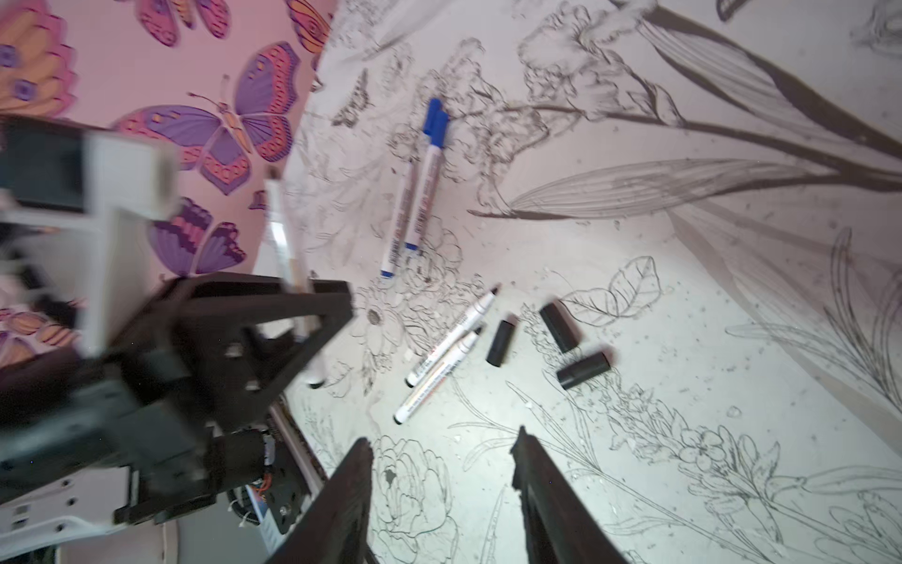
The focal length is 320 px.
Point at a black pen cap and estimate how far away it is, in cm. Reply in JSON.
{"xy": [593, 365], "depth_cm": 21.5}
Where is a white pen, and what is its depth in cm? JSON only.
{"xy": [458, 351], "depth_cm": 27.8}
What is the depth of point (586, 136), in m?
0.249
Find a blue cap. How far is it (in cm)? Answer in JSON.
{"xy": [439, 124], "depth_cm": 32.9}
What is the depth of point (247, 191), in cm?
58.4
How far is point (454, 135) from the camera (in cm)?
33.0
